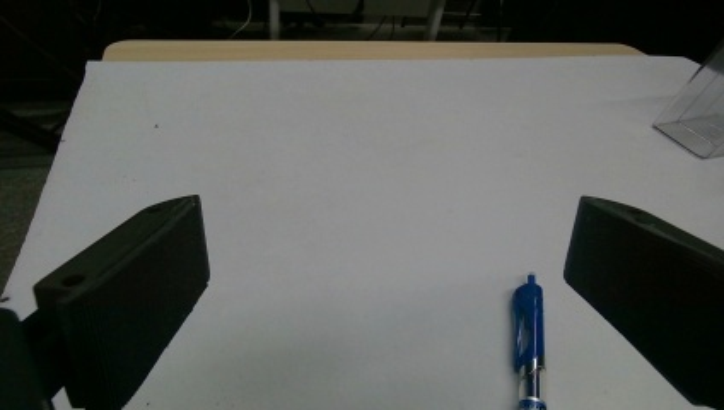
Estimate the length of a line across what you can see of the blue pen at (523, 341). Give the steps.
Physical size ~ 1.3 cm
Opposite edges: (514, 342), (541, 341)
Apparent size = sqrt((541 - 514)**2 + (342 - 341)**2) = 27 px
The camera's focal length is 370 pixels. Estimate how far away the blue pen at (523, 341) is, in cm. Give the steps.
Depth = focal length * physical size / apparent size = 370 * 1.3 / 27 = 17.8 cm
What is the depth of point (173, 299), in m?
0.076
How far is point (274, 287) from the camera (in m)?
0.193
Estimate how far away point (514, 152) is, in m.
0.319
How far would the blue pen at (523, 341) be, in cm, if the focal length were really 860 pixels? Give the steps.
Depth = focal length * physical size / apparent size = 860 * 1.3 / 27 = 41.4 cm
